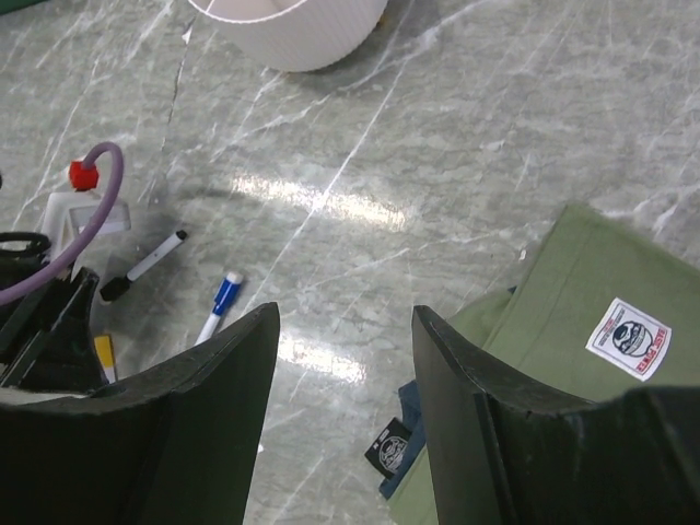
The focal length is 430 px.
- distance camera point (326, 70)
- approximately 36.3 centimeters
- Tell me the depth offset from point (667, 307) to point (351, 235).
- approximately 7.5 centimeters
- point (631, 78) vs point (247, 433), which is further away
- point (631, 78)
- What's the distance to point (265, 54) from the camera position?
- approximately 31.7 centimeters
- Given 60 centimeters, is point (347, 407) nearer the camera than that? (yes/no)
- yes
